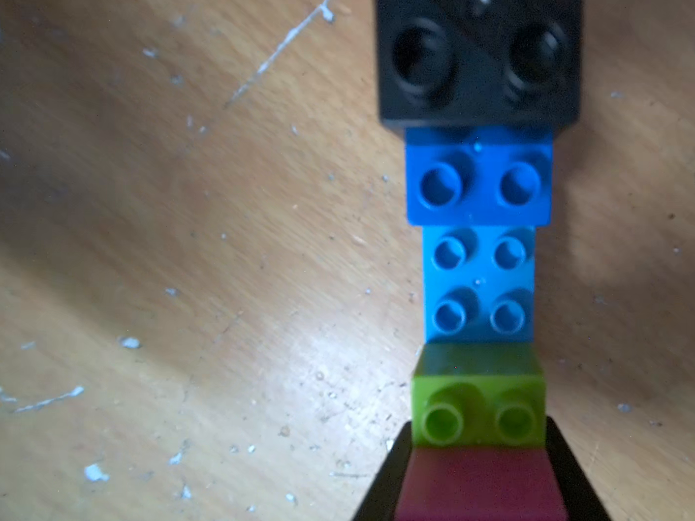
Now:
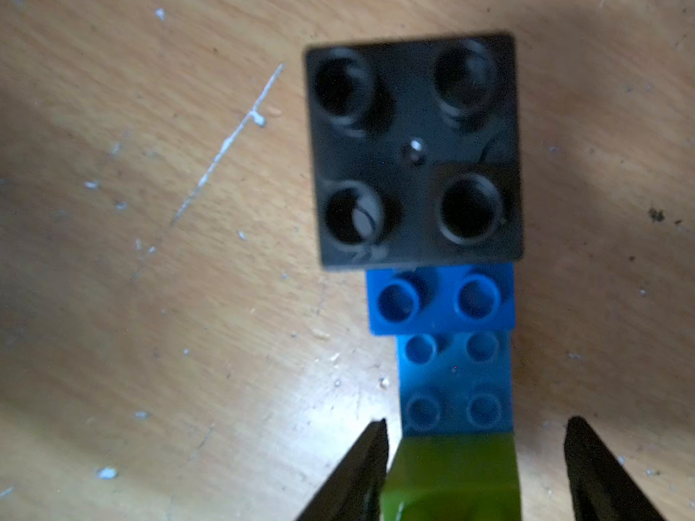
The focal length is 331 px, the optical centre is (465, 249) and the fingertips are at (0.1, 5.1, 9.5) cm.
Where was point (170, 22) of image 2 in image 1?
out of view
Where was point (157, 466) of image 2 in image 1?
[180, 344]
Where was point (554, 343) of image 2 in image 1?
[582, 286]
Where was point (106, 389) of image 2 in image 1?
[139, 261]
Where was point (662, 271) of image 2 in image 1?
out of view
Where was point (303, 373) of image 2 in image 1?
[337, 276]
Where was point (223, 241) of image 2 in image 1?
[275, 133]
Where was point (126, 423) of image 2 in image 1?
[155, 298]
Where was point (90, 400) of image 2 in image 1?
[122, 269]
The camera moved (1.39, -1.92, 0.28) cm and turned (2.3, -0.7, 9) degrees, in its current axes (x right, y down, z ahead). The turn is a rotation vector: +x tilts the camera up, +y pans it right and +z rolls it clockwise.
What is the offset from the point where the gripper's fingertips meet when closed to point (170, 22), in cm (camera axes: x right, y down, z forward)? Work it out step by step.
In image 1: out of view, so can't triangulate
Depth by eye ≈ 10.7 cm
Right of the camera ≈ -9.6 cm
Down from the camera ≈ -6.9 cm
From the fingertips = (right, down, depth) - fingertips = (-9.6, -6.9, 10.7) - (0.1, 5.1, 9.5) = (-9.7, -12.0, 1.2) cm
Between the fingers? no
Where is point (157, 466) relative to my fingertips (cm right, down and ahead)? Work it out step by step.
In image 1: (180, 344)
Lens distortion: small, but non-square pixels can throw off triangulation
Depth by eye ≈ 11.8 cm
Right of the camera ≈ -11.0 cm
Down from the camera ≈ 7.2 cm
From the fingertips = (right, down, depth) - fingertips = (-11.0, 7.2, 11.8) - (0.1, 5.1, 9.5) = (-11.1, 2.1, 2.3) cm
Between the fingers? no
